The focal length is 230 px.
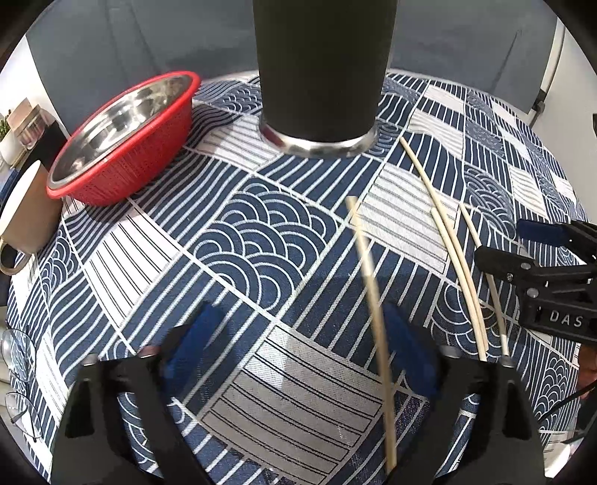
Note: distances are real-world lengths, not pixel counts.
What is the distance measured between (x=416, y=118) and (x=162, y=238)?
288mm

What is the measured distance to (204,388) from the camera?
0.320 ft

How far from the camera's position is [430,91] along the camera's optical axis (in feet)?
0.893

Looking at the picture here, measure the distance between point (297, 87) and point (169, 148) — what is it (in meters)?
0.110

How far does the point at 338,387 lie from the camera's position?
9.9 centimetres

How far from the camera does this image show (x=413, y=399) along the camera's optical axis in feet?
0.302

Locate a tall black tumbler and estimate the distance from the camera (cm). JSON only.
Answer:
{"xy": [321, 67], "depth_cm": 11.6}

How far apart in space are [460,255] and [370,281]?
0.074m

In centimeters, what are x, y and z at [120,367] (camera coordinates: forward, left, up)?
(5.4, 6.2, -4.4)

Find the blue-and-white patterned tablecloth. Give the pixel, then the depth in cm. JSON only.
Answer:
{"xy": [261, 243], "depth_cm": 13.9}

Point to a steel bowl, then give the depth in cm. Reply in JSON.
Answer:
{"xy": [115, 128], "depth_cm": 17.7}

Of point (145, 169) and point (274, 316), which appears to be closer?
point (274, 316)

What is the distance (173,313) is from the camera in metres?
0.117

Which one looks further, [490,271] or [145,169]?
[145,169]

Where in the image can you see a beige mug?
(26, 209)

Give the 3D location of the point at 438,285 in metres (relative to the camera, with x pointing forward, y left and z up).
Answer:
(0.124, -0.089, -0.027)

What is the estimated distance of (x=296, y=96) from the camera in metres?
0.139

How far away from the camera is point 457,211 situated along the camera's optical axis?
0.497ft

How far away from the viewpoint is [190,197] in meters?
0.159

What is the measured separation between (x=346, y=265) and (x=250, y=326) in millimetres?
64

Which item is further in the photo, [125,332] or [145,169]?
[145,169]
